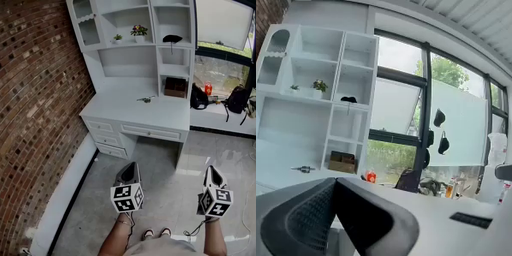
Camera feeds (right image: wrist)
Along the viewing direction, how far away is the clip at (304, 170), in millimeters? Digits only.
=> 700
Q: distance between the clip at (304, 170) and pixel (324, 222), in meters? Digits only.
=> 0.786
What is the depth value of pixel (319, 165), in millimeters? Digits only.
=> 894
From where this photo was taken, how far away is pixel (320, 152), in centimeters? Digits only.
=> 106.8
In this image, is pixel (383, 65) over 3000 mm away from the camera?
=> Nope
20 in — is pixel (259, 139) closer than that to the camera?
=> Nope
